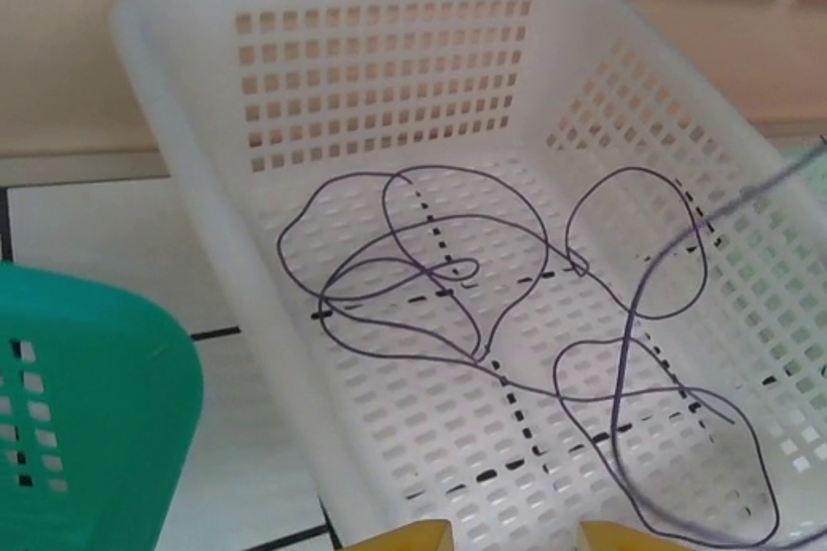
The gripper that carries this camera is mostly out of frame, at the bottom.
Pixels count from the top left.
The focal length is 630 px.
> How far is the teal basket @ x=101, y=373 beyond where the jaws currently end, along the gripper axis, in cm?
8.0 cm
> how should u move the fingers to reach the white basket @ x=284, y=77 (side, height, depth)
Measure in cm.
left 10.8 cm, then up 4.4 cm, then forward 24.8 cm
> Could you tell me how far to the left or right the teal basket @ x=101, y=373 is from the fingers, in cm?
left 11.5 cm
